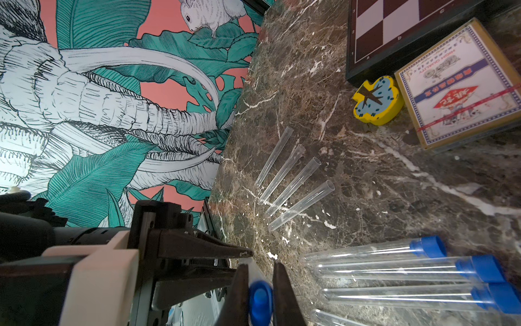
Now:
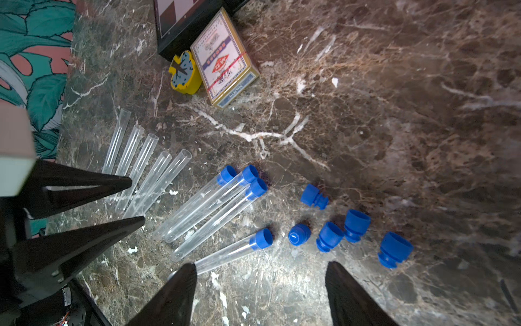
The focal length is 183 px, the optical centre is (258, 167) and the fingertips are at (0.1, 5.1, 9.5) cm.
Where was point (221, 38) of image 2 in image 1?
[463, 63]
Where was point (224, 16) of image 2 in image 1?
[478, 30]
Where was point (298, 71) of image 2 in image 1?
out of view
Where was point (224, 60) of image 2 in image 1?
[464, 93]
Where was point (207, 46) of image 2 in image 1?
[429, 72]
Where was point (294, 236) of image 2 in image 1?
out of view
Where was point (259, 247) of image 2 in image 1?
out of view
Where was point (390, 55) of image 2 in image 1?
out of view
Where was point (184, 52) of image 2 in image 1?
[381, 78]
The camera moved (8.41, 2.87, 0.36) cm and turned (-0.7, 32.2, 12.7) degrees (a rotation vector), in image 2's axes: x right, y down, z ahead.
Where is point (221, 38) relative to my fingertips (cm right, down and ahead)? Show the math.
In image 1: (463, 63)
Lens distortion: small
Without the rotation = (463, 63) rotated by (0.7, -32.2, -12.7) degrees = (294, 70)
Shift in x = 294 − 221 = 73 px
Pixels from centre = 294 − 258 = 36 px
Depth = (focal length × move right − pixels from centre × move ahead) ÷ shift = (183 × 8.41 − 36 × 0.36) ÷ 73 = (1539.03 − 12.96) ÷ 73 = 1526.07 ÷ 73 = 20.9 cm
Right of the camera ≈ -4.2 cm
Down from the camera ≈ -13.7 cm
Offset = (right, down, depth) − fingertips = (-4.2, -13.7, 20.9) − (0.1, 5.1, 9.5) = (-4.3, -18.8, 11.4) cm
Between the fingers? no
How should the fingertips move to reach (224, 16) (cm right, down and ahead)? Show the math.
In image 1: (478, 30)
Lens distortion: small
Without the rotation = (478, 30) rotated by (0.7, -32.2, -12.7) degrees = (297, 47)
Shift in x = 297 − 224 = 73 px
Pixels from centre = 297 − 258 = 39 px
Depth = (focal length × move right − pixels from centre × move ahead) ÷ shift = (183 × 8.41 − 39 × 0.36) ÷ 73 = (1539.03 − 14.04) ÷ 73 = 1524.99 ÷ 73 = 20.9 cm
Right of the camera ≈ -3.8 cm
Down from the camera ≈ -16.2 cm
Offset = (right, down, depth) − fingertips = (-3.8, -16.2, 20.9) − (0.1, 5.1, 9.5) = (-3.9, -21.3, 11.4) cm
Between the fingers? no
